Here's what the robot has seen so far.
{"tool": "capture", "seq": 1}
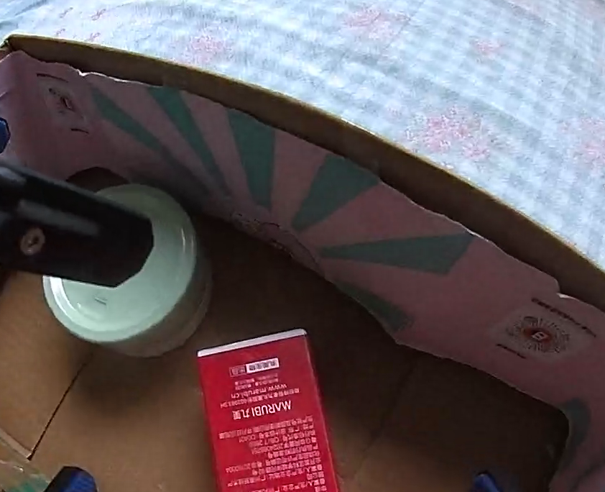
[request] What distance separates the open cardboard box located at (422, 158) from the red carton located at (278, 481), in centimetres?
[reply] About 10.7 centimetres.
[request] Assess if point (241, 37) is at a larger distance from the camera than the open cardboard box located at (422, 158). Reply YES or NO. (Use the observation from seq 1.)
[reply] YES
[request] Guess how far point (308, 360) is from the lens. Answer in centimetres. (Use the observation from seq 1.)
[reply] About 14.6 centimetres from the camera.
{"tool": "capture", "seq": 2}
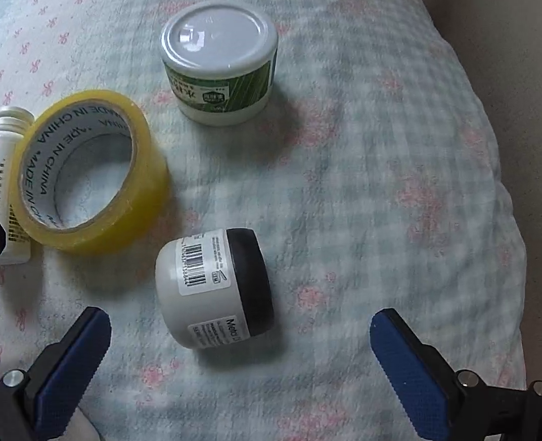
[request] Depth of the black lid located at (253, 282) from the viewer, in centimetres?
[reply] The camera is 12.3 centimetres from the black lid located at (253, 282).
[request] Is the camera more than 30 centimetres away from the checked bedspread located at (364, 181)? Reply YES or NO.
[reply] NO
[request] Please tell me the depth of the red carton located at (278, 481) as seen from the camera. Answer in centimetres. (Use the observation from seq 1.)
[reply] 12.8 centimetres from the camera.
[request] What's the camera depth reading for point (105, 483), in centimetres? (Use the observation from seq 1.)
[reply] About 16.0 centimetres.
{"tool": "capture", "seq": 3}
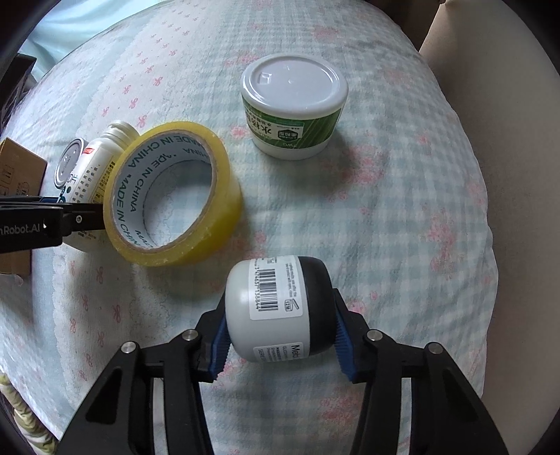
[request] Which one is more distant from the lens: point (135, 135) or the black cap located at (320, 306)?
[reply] Point (135, 135) is further away.
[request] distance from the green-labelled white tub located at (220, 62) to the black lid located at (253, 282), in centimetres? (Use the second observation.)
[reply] Just about 11.0 centimetres.
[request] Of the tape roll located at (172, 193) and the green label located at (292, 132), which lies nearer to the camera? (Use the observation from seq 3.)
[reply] The green label is closest.
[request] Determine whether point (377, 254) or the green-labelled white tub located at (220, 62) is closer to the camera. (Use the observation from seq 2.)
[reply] The green-labelled white tub located at (220, 62) sits closer.
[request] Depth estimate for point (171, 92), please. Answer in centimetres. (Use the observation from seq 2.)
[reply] 19.2 centimetres.
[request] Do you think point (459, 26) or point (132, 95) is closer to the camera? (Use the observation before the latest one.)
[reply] Going with point (132, 95).
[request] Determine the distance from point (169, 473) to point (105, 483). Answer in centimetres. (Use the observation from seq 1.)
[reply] It comes to 3.2 centimetres.
